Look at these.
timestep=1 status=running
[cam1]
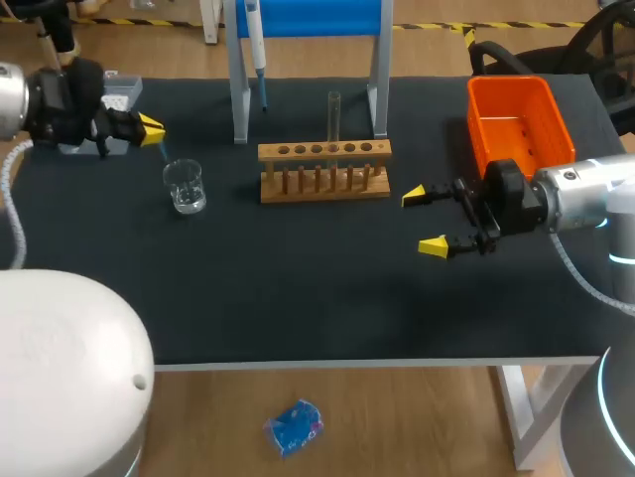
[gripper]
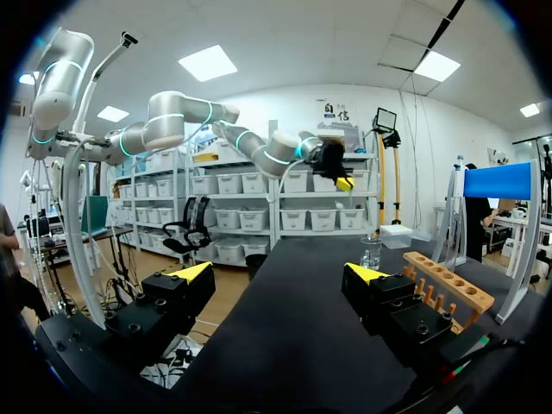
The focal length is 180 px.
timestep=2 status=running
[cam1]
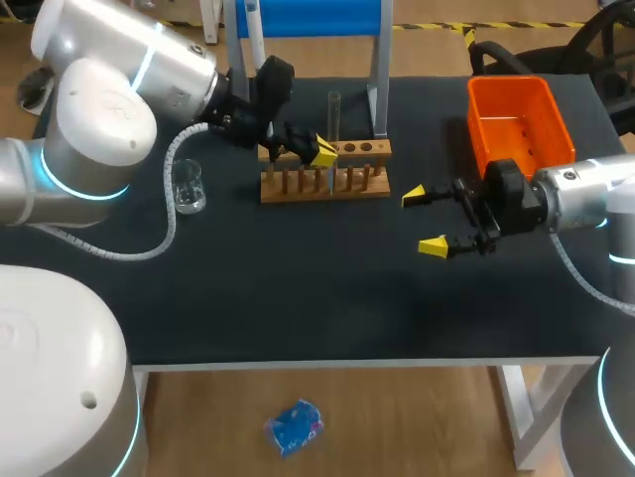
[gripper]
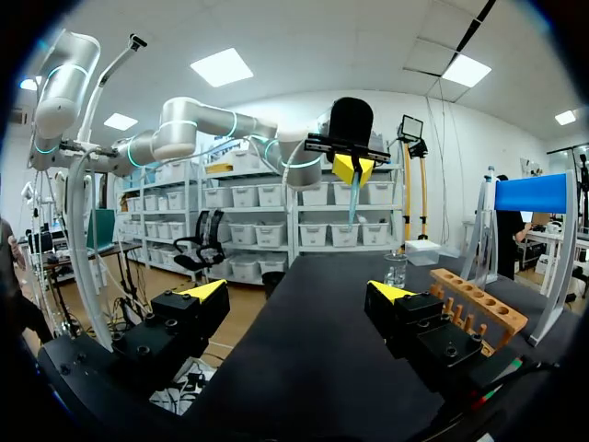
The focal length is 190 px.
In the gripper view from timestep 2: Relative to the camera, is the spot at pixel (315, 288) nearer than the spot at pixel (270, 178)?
yes
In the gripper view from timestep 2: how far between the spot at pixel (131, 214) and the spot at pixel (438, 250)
about 4.16 m
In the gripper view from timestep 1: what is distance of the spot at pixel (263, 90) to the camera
about 2.48 m
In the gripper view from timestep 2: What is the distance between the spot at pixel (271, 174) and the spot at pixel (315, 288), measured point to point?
about 1.86 m
